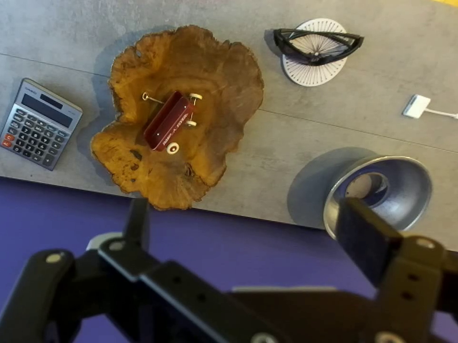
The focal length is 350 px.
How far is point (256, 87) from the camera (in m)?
0.541
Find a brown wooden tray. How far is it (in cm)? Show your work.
Position in the image: (184, 178)
Opposite edges: (129, 193), (212, 34)
Size in pixels = √((212 - 129)² + (193 - 34)²) = 179 px
Real size ≈ 29.4 cm
Distance = focal length × real size / size in pixels = 350 × 29.4 / 179 = 57.5 cm
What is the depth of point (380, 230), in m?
0.126
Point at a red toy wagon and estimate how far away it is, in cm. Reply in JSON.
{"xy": [170, 121], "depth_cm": 54.9}
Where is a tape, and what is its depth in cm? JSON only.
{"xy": [378, 197], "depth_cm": 68.5}
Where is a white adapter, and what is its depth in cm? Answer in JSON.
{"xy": [417, 105], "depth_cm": 60.8}
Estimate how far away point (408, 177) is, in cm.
64.1
